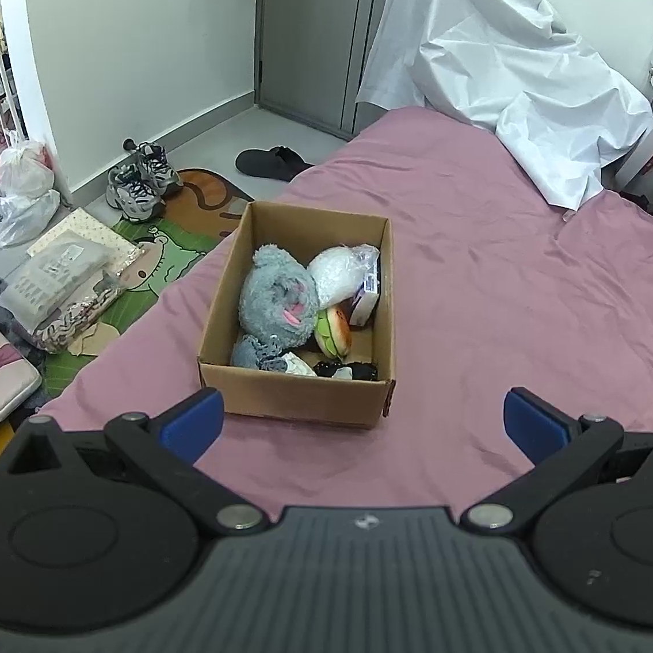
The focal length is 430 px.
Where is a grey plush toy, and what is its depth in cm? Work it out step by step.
Location: (279, 303)
Edge pixels: (267, 342), (294, 259)
Apparent span = √((294 - 267)² + (342 - 259)²) = 87 px
Actual span ≈ 8.5 cm
Depth = focal length · actual span / apparent span = 430 · 8.5 / 87 = 42.0 cm
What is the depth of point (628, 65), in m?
0.91
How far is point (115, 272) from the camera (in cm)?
100.9
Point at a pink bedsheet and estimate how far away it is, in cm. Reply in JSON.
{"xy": [602, 311], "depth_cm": 51.5}
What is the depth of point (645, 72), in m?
0.89
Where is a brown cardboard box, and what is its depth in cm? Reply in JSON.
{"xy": [301, 230], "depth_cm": 46.3}
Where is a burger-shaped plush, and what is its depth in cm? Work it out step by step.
Location: (333, 335)
Edge pixels: (324, 310), (341, 359)
Apparent span = √((341 - 324)² + (359 - 310)²) = 52 px
Actual span ≈ 5.1 cm
Depth = focal length · actual span / apparent span = 430 · 5.1 / 52 = 42.2 cm
